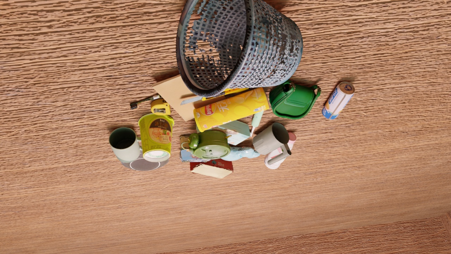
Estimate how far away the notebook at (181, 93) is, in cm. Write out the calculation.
Opposite edges: (152, 85), (225, 98)
Actual span ≈ 20.6 cm
Span in the image = √((225 - 152)² + (98 - 85)²) = 74 px
Focal length ≈ 320 px
Depth = focal length × actual span / span in the image = 320 × 20.6 / 74 = 89.1 cm
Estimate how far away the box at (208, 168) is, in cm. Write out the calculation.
Opposite edges: (189, 168), (233, 168)
Actual span ≈ 17.2 cm
Span in the image = 233 - 189 = 44 px
Depth = focal length × actual span / span in the image = 320 × 17.2 / 44 = 125.1 cm
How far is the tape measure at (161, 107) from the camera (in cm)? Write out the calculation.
Opposite edges: (150, 106), (169, 106)
Actual span ≈ 5.5 cm
Span in the image = 169 - 150 = 19 px
Depth = focal length × actual span / span in the image = 320 × 5.5 / 19 = 92.6 cm
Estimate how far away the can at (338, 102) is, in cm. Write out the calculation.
Opposite edges: (350, 83), (326, 118)
Actual span ≈ 13.2 cm
Span in the image = √((350 - 326)² + (118 - 83)²) = 42 px
Depth = focal length × actual span / span in the image = 320 × 13.2 / 42 = 100.6 cm
